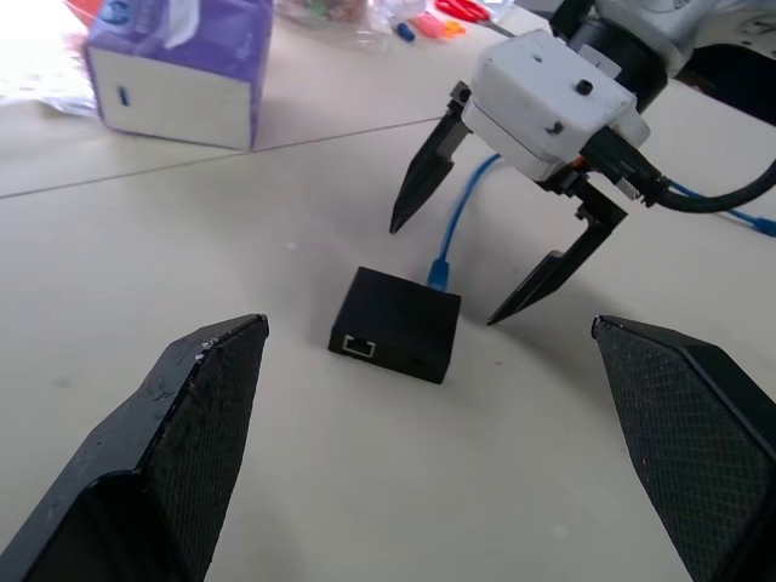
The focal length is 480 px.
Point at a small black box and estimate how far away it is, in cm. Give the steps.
Pixel: (394, 324)
Edges: (341, 307), (453, 341)
Span in pixels = sqrt((453 - 341)^2 + (341 - 307)^2) = 117 px
Actual span: about 5.5 cm
Distance = focal length * actual span / span in pixels = 480 * 5.5 / 117 = 22.6 cm
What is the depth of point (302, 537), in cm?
16.2
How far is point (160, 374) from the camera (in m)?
0.070
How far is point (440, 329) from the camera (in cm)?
23.0
